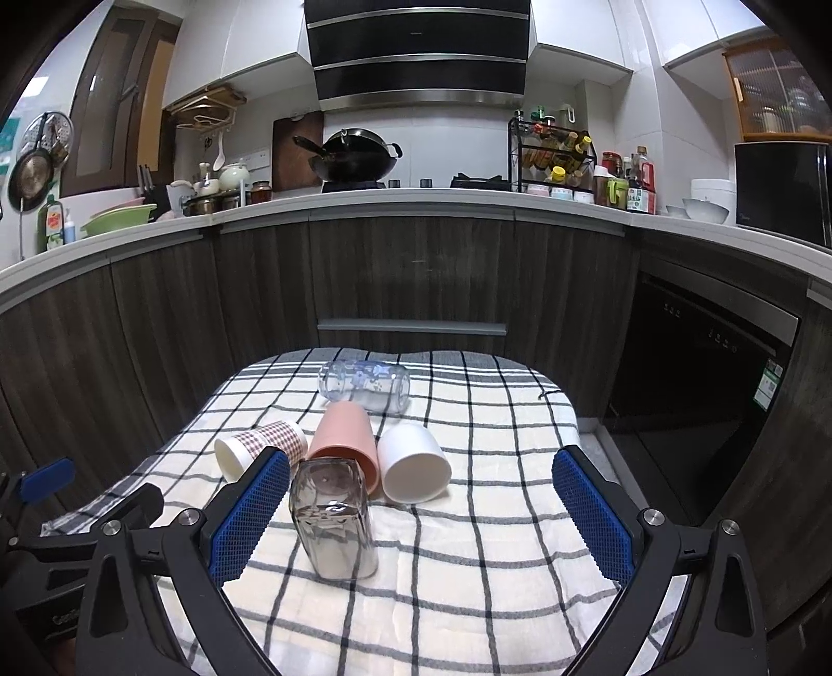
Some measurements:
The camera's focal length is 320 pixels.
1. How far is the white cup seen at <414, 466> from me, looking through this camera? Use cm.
28.3 cm
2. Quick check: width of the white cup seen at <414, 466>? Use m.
0.061 m
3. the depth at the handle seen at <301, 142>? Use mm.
738 mm
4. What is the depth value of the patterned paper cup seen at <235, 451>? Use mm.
263 mm
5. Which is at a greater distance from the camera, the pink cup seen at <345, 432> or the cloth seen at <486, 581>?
The pink cup
